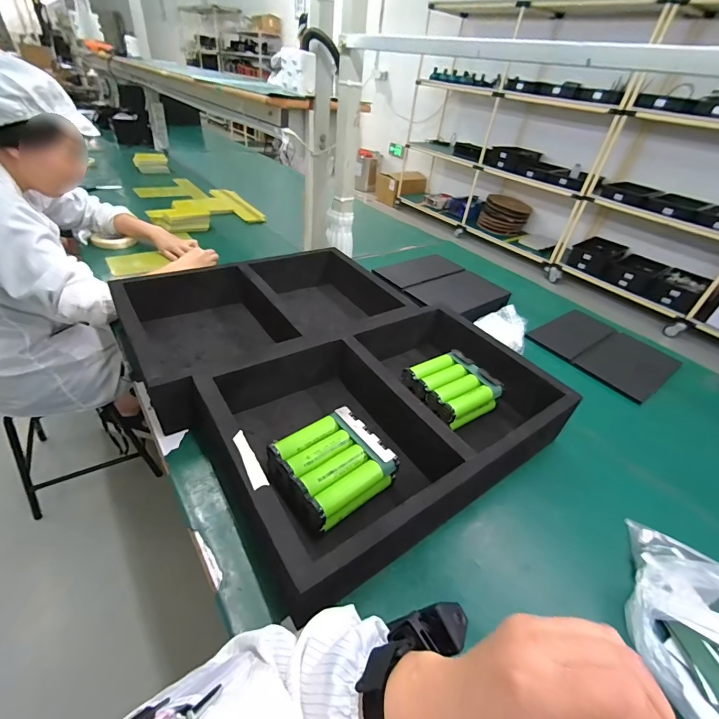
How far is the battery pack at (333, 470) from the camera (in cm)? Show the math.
Opposite edges: (284, 500), (375, 434)
True span ≈ 16.7 cm
Span in the image = sqrt((375 - 284)^2 + (500 - 434)^2) = 112 px
Focal length ≈ 360 px
Depth = focal length * true span / span in the image = 360 * 16.7 / 112 = 53.7 cm
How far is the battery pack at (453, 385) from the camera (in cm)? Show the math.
Opposite edges: (426, 360), (486, 414)
True span ≈ 15.6 cm
Span in the image = sqrt((486 - 426)^2 + (414 - 360)^2) = 81 px
Depth = focal length * true span / span in the image = 360 * 15.6 / 81 = 69.3 cm
